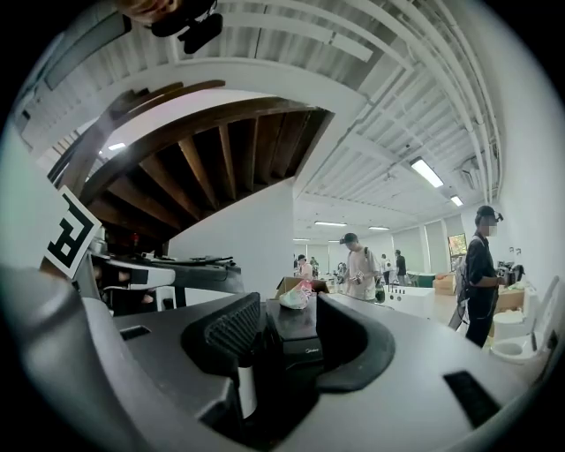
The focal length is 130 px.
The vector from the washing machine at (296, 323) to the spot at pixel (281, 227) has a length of 163 cm.
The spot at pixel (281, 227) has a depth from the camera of 210 cm.
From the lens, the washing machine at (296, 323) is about 54 cm away.
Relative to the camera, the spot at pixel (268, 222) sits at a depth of 204 cm.
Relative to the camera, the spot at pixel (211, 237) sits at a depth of 174 cm.
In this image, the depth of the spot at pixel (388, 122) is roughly 113 cm.
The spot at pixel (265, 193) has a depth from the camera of 209 cm.
